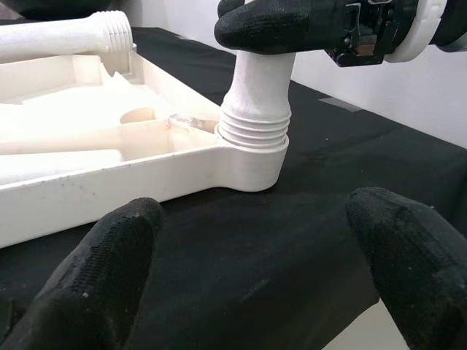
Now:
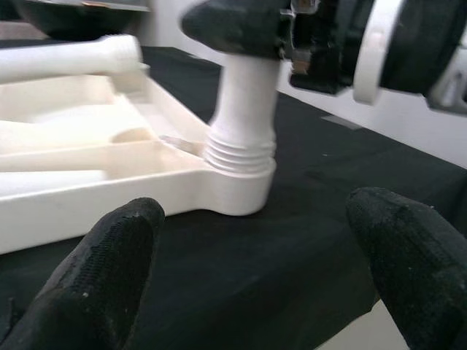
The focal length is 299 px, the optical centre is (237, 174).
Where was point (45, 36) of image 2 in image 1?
[19, 16]
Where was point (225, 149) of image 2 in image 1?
[242, 124]
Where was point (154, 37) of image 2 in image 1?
[137, 17]
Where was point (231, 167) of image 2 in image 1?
[249, 142]
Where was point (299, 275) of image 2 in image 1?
[321, 249]
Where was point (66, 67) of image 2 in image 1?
[54, 46]
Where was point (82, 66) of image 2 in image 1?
[71, 45]
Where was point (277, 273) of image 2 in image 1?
[300, 249]
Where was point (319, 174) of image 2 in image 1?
[325, 151]
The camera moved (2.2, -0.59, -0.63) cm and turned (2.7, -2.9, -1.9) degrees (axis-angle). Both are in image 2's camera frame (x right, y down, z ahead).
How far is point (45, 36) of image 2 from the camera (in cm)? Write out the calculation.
Same point in image 1: (19, 16)
Lens distortion: small
Corrected for the turn = (19, 16) rotated by (-2.7, 2.9, 1.9) degrees = (51, 32)
Parallax in x = 51 - 45 = 6 px, too small to triangulate
Estimated depth ~ 90.2 cm
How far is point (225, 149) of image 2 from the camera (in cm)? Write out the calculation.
Same point in image 1: (242, 124)
Lens distortion: small
Corrected for the turn = (242, 124) rotated by (-2.7, 2.9, 1.9) degrees = (258, 139)
Parallax in x = 258 - 225 = 33 px
Pixels from centre = 258 - 237 = 21 px
Depth = (focal length * move right - pixels from centre * move ahead) / parallax = (299 * 2.2 - 21 * (-0.63)) / 33 = (657.8 - (-13.23)) / 33 = 671.03 / 33 = 20.3 cm
